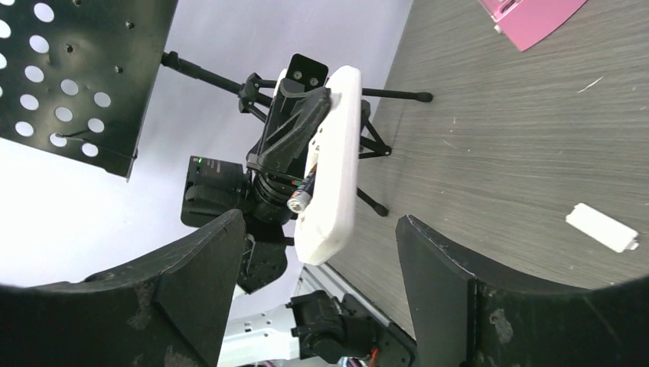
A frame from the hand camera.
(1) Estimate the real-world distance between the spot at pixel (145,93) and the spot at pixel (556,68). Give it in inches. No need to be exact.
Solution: 22 inches
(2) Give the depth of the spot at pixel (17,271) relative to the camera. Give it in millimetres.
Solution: 615 millimetres
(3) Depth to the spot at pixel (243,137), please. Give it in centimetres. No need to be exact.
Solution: 72 centimetres
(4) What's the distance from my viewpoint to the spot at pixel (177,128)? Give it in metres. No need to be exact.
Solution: 0.67 metres
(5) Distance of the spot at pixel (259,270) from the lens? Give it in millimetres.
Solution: 363 millimetres
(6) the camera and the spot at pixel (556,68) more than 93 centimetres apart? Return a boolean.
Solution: False
